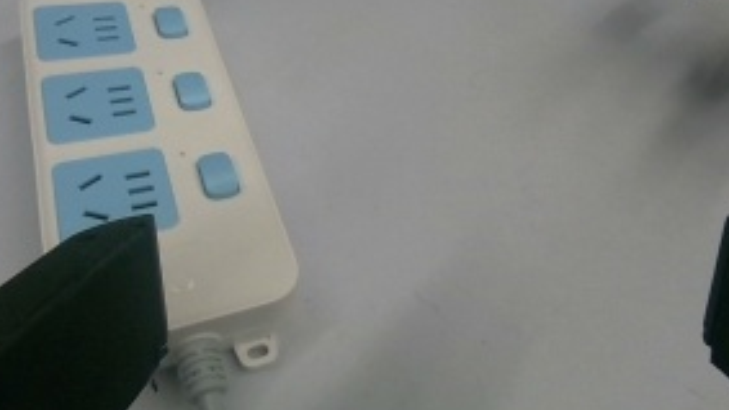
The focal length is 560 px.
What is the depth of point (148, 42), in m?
0.223
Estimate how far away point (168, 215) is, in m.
0.178
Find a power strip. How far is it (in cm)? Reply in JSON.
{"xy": [140, 127], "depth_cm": 19.6}
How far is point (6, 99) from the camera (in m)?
0.227
